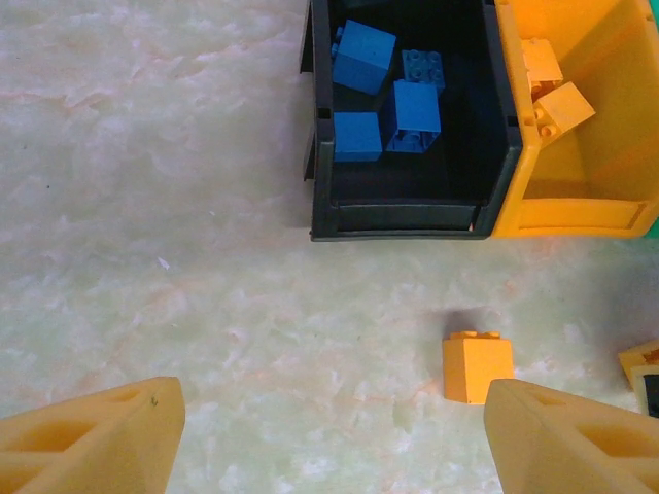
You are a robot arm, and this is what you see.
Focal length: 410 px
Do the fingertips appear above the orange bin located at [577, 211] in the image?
No.
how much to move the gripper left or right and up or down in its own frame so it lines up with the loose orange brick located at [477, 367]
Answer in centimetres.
Shift 8.6 cm to the right and 11.0 cm down.
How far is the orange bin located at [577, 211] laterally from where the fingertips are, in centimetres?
16.3 cm to the right.
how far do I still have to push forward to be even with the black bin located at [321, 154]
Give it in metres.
0.145 m from the fingertips.
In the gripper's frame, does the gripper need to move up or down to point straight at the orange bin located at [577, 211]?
In the tool frame, pointing straight at the orange bin located at [577, 211] requires the gripper to move down.
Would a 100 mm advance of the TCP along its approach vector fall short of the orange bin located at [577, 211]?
Yes.
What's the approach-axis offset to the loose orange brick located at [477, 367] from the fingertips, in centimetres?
Around 11.0 cm to go.
